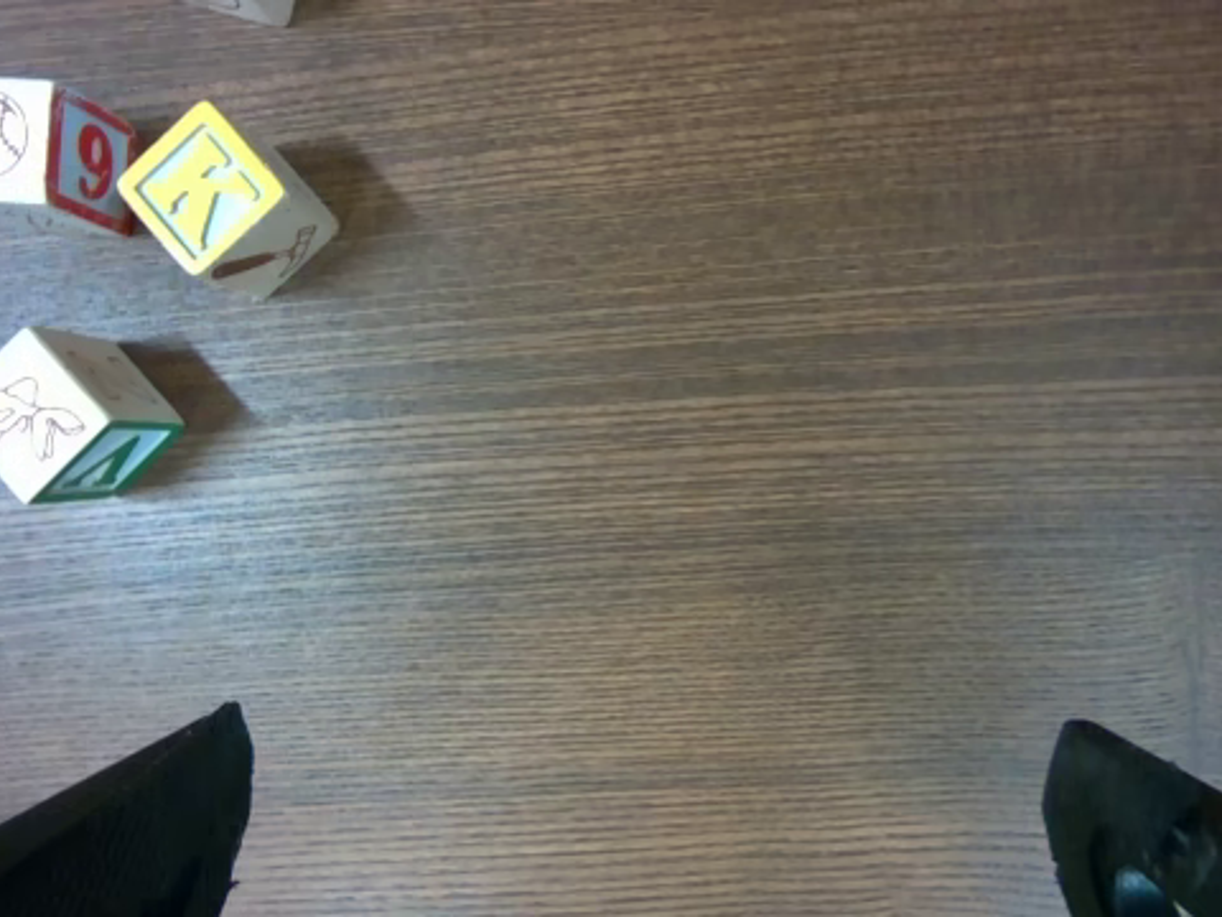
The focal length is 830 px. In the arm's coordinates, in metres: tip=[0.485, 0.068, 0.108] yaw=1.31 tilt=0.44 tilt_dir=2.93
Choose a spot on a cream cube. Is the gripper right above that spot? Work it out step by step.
Cream cube: at (26, 149)
Where the gripper would land: (659, 598)
Error right in the picture ~ -0.148 m
Error up in the picture ~ 0.106 m
Picture right, in the arm's axes = (cos(yaw), sin(yaw)) = (cos(1.31), sin(1.31)) = (0.258, 0.966)
Picture up, in the arm's axes = (-sin(yaw), cos(yaw)) = (-0.966, 0.258)
Move = error right * picture right + error up * picture up = -0.148 * (0.258, 0.966) + 0.106 * (-0.966, 0.258) = (-0.141, -0.116) m
New position = tip + move = (0.485, 0.068) + (-0.141, -0.116) = (0.344, -0.048) m
Length of the move = sqrt((-0.141)**2 + (-0.116)**2) = 0.183 m
Lined up (within 0.02 m)? 0.183 >= 0.02, so no
